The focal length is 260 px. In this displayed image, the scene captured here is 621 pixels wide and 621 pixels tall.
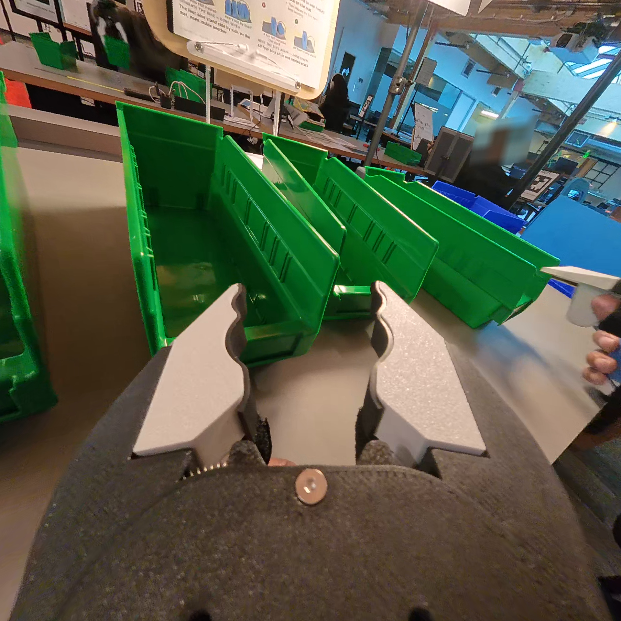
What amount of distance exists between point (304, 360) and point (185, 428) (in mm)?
162

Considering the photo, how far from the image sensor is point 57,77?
1.156 m

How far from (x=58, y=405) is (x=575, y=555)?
0.708 ft

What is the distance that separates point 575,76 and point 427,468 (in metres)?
7.944

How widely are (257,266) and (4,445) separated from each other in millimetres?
186

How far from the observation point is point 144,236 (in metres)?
0.128

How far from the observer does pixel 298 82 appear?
535mm

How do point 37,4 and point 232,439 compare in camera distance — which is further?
point 37,4

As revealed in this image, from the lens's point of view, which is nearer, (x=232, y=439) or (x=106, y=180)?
(x=232, y=439)

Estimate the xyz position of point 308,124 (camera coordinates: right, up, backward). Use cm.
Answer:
(-1.9, 146.8, -205.5)

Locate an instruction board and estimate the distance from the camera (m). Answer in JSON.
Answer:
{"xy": [255, 37], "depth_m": 0.480}

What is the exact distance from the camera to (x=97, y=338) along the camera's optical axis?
0.602ft

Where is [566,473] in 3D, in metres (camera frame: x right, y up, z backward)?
(1.276, -0.809, -1.297)

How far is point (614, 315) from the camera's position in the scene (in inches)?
10.92

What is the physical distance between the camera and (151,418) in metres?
0.067

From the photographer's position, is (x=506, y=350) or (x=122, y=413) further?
(x=506, y=350)

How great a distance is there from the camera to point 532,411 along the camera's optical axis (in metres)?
0.261

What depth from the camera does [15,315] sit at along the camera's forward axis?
9.8 centimetres
